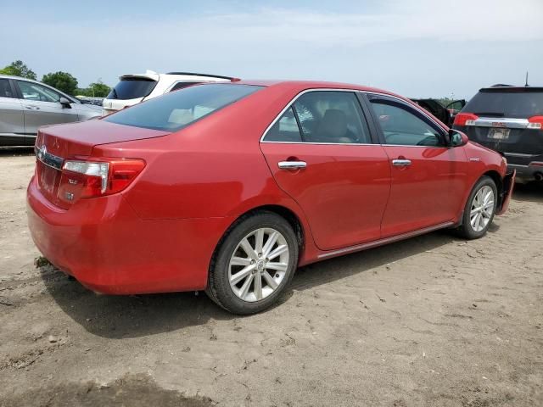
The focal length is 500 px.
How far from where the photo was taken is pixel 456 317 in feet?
11.5

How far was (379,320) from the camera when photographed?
3.42m

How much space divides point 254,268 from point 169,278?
0.61 m

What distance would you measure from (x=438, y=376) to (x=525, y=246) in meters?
3.10

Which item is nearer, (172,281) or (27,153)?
(172,281)

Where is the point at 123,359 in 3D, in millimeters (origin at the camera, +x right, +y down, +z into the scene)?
(-828, 875, 2807)

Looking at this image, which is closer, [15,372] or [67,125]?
[15,372]

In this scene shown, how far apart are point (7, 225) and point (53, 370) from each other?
2.95 metres

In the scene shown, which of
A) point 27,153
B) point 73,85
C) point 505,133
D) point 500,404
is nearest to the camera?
point 500,404

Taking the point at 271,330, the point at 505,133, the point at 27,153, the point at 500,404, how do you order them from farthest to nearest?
the point at 27,153 > the point at 505,133 > the point at 271,330 > the point at 500,404

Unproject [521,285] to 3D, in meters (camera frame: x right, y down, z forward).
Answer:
(2.06, 0.68, 4.14)

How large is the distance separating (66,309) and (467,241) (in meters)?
4.04

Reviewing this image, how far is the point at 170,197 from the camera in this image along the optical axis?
284 centimetres

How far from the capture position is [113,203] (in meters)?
2.71

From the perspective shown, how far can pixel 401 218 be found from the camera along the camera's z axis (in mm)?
4359

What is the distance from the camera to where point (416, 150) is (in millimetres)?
4406

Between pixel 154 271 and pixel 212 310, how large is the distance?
27.5 inches

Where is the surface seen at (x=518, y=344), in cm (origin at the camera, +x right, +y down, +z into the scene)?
(156, 89, 316)

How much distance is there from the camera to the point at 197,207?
2945 mm

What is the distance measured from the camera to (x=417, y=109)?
4617mm

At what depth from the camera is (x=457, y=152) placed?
4.88m

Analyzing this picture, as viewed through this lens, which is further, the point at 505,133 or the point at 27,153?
the point at 27,153

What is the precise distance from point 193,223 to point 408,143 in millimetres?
2279
